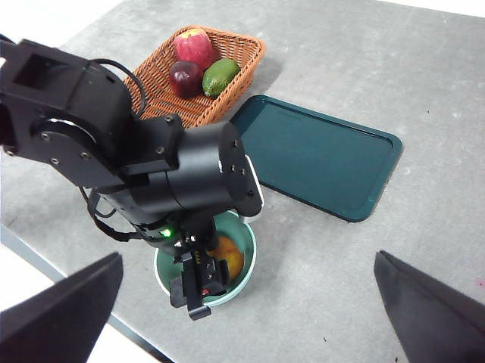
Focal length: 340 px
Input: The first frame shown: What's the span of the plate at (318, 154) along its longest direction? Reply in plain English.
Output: The true length of the plate at (318, 154), not its pixel size, is 27.0cm.
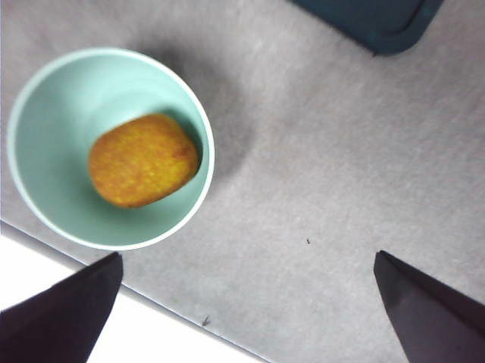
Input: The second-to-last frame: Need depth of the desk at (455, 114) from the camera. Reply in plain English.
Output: The desk at (455, 114) sits 53.2cm from the camera.
